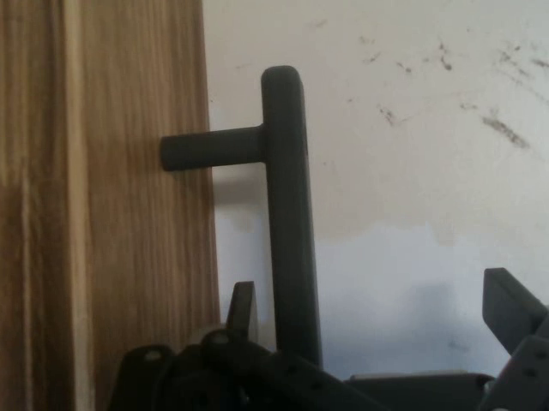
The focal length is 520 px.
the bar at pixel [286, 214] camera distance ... 18.1 cm
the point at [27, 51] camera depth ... 13.6 cm
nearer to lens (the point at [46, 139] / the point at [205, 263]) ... the point at [46, 139]
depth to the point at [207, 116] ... 26.5 cm
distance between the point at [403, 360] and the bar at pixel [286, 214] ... 10.4 cm
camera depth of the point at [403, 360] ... 23.8 cm
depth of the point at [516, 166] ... 23.6 cm
